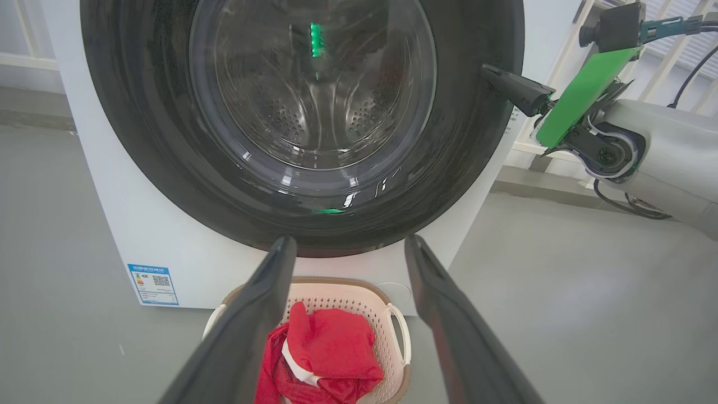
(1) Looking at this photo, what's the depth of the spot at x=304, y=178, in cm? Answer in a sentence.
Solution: In camera coordinates, the spot at x=304, y=178 has a depth of 43.4 cm.
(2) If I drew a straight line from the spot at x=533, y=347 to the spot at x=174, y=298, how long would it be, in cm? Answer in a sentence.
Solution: The spot at x=533, y=347 and the spot at x=174, y=298 sit about 79.7 cm from each other.
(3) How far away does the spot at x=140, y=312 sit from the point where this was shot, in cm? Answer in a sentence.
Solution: The spot at x=140, y=312 has a depth from the camera of 53.4 cm.
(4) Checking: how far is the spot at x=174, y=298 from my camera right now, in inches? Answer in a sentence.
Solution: In this image, the depth of the spot at x=174, y=298 is roughly 20.3 in.
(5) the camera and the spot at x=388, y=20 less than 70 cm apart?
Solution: Yes.
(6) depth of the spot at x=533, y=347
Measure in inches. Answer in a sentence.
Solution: Looking through the camera, the spot at x=533, y=347 is about 25.4 in away.
